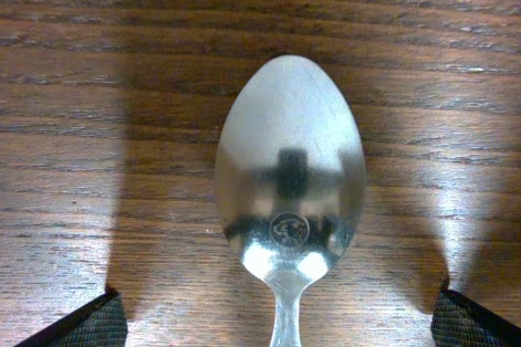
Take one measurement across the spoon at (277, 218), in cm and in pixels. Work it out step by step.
Real size: about 2.8 cm
Edges: (220, 218), (358, 218)
Apparent size = 358 - 220 = 138 px
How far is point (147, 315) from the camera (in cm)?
10.0
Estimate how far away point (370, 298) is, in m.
0.098
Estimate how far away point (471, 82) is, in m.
0.069
